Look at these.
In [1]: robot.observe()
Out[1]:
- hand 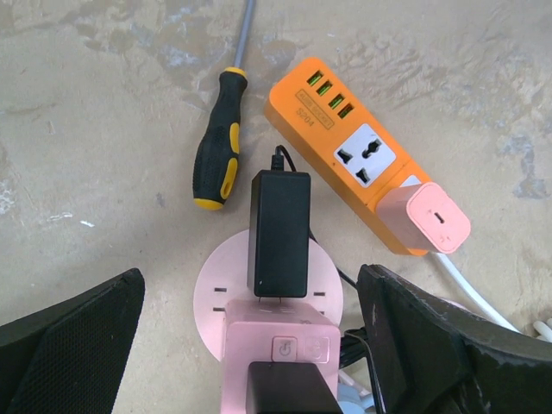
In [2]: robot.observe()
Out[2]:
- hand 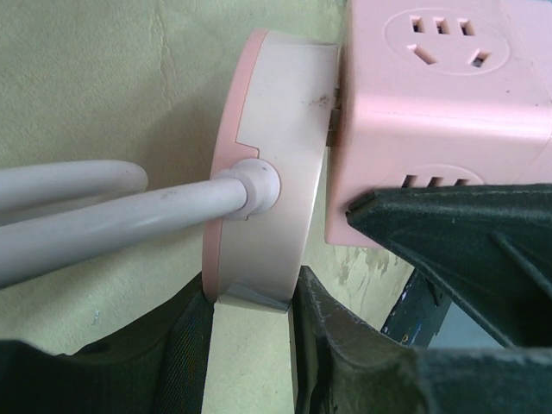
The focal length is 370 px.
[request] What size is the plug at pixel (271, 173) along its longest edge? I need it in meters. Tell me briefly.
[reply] It's about 0.081 m long.
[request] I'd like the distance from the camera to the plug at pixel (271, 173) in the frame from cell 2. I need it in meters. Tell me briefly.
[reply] 0.093 m, roughly.
